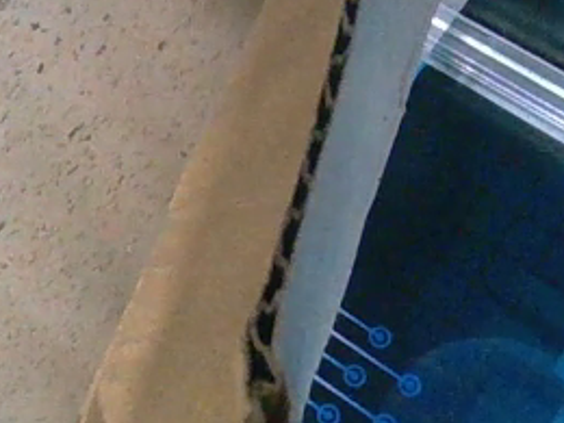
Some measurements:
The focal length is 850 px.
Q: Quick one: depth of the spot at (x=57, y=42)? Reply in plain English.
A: The camera sees the spot at (x=57, y=42) at a depth of 7.5 in.
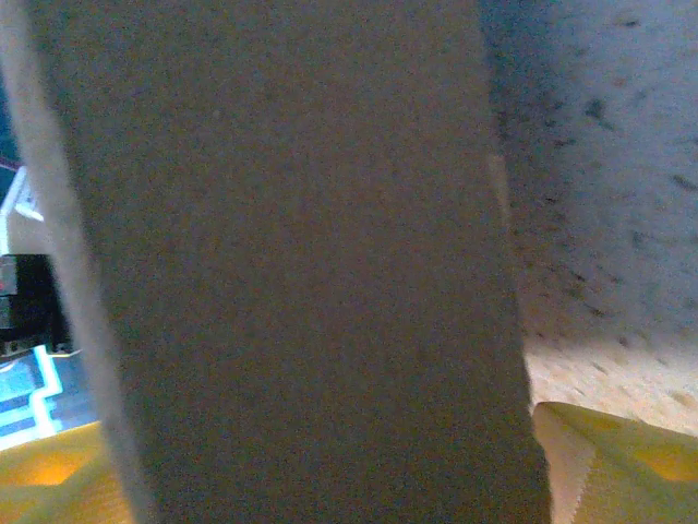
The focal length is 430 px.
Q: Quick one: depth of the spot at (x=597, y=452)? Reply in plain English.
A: The camera sees the spot at (x=597, y=452) at a depth of 2.7 in.
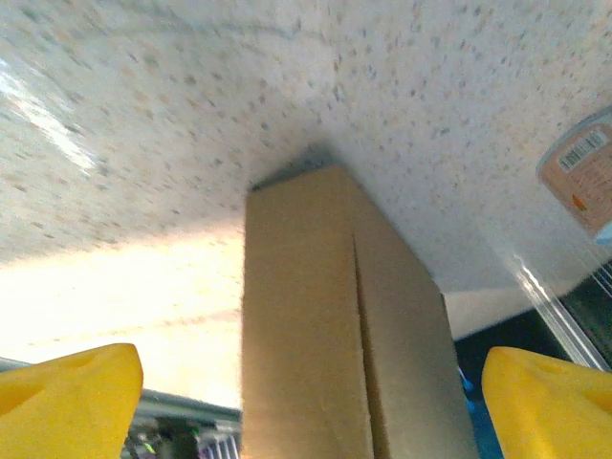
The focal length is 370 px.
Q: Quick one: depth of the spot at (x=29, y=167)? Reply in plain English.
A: The camera sees the spot at (x=29, y=167) at a depth of 5.3 in.
